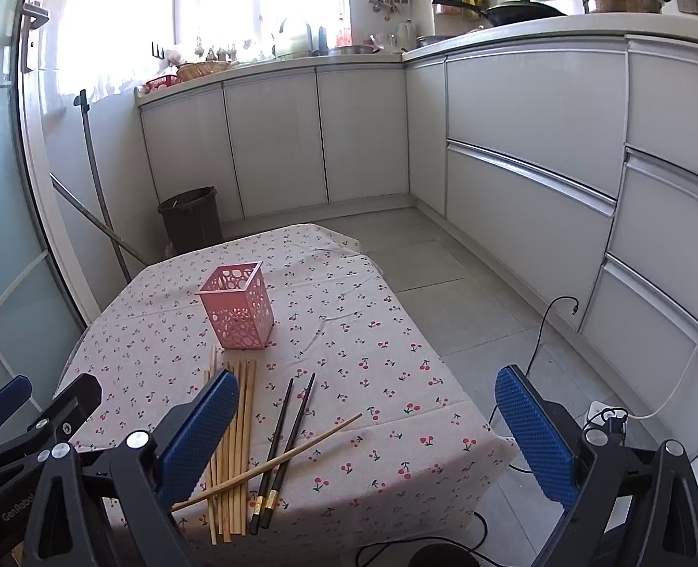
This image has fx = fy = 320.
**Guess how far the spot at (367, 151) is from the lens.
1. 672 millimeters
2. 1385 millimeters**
2

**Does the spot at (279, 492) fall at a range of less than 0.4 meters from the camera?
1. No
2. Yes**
2

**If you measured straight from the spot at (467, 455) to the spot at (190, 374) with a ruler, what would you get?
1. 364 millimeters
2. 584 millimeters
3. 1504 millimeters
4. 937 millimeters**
1

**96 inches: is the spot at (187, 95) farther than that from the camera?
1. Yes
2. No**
2

